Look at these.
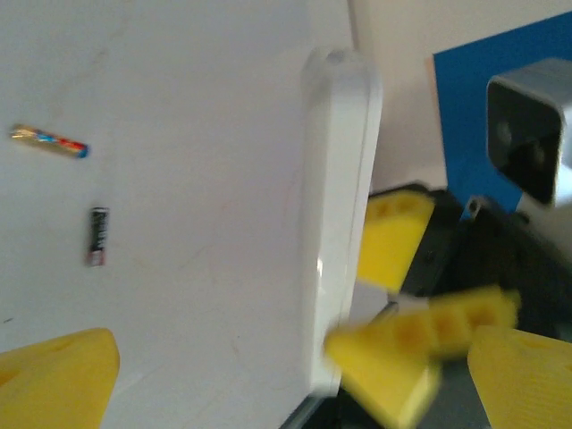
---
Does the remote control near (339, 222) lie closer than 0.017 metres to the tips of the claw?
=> No.
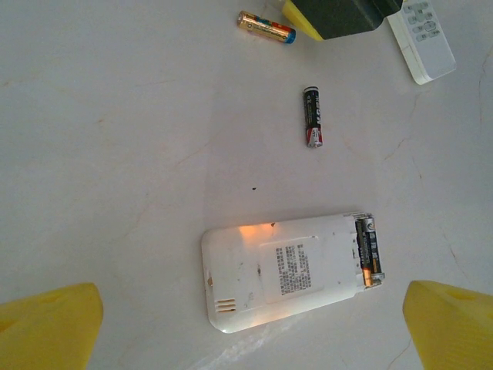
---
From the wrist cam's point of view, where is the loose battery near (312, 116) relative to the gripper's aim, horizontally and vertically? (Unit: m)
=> Move 0.043 metres right and 0.023 metres up to align with the loose battery near (312, 116).
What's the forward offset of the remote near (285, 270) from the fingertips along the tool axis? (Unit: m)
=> 0.062 metres more.
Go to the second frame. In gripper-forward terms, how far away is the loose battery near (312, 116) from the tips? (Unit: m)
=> 0.140 metres ahead.
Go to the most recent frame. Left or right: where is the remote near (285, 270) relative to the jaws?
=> The remote near (285, 270)? right.
